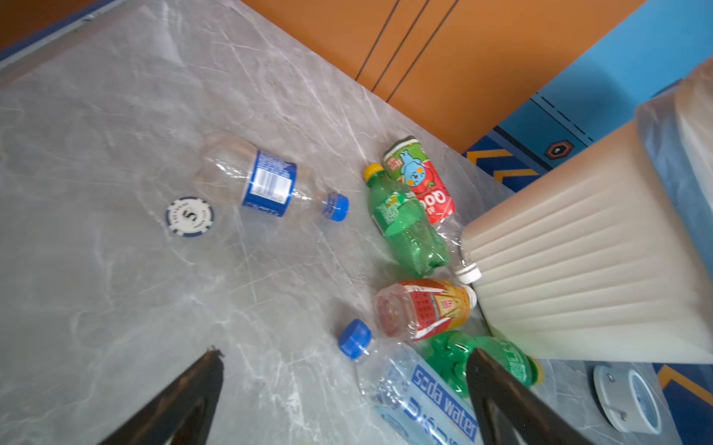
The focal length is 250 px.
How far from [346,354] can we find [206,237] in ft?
0.567

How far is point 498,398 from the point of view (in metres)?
0.079

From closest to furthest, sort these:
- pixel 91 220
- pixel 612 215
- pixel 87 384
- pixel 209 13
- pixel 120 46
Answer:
pixel 87 384, pixel 91 220, pixel 612 215, pixel 120 46, pixel 209 13

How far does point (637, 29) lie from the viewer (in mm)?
368

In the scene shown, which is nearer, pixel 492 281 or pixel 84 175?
pixel 84 175

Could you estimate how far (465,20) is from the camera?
1.285 ft

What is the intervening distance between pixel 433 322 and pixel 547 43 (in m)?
0.429

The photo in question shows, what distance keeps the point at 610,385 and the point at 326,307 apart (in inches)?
19.23

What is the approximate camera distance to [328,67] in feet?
1.489

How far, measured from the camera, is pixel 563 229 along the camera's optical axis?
29.0 centimetres

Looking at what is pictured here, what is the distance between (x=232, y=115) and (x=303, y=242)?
0.585ft

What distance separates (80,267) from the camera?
0.627 ft

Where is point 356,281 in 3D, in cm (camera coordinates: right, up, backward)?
(-0.1, -6.6, -30.7)

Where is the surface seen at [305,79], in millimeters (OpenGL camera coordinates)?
(-83, 219, -410)

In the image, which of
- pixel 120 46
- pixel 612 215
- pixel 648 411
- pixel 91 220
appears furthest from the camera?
pixel 648 411

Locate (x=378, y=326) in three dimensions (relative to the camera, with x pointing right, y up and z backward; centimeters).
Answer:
(2.5, -11.3, -29.7)

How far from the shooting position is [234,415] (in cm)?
20.3

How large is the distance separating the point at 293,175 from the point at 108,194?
163mm

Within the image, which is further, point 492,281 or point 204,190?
point 492,281

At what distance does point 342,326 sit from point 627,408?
47.1 cm

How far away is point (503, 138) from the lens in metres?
0.529

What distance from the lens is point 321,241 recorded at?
305mm

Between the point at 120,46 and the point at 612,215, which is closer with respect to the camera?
the point at 612,215
